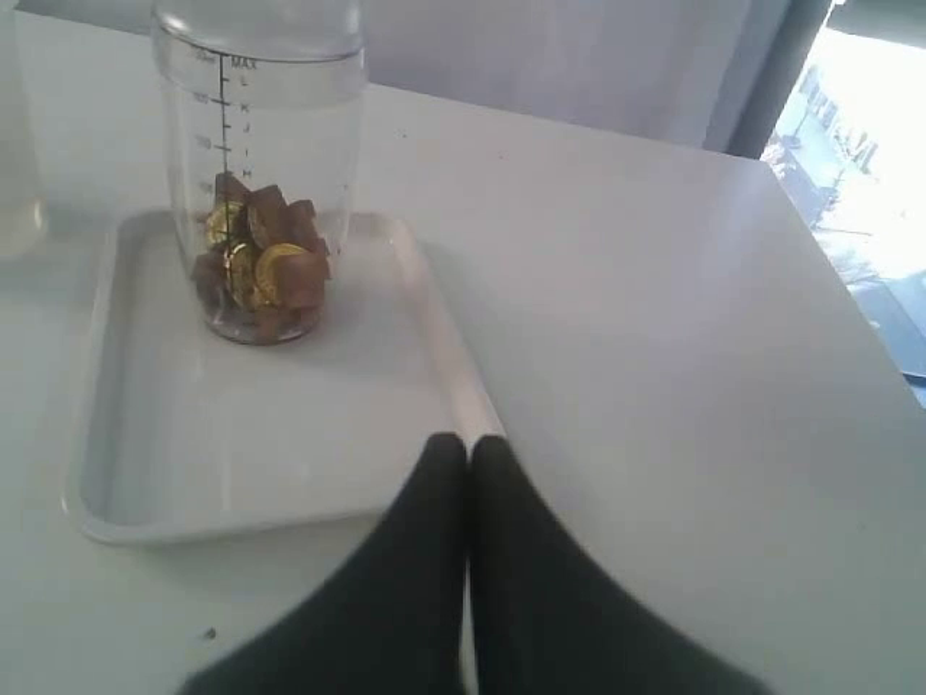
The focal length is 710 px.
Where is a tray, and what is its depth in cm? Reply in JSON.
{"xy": [210, 435], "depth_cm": 33.0}
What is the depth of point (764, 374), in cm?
44.7
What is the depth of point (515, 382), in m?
0.403
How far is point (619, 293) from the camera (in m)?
0.500
